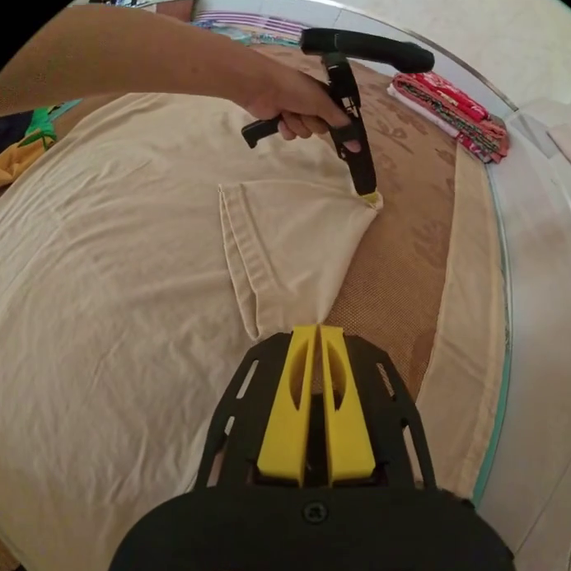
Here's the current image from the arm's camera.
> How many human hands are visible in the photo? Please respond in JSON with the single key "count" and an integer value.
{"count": 1}
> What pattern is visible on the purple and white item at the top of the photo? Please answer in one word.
Stripes
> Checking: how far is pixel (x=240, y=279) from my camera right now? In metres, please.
0.241
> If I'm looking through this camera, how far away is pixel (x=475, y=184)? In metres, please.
0.560
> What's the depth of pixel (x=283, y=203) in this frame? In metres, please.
0.303
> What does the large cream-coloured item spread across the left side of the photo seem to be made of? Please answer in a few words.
Soft woven fabric
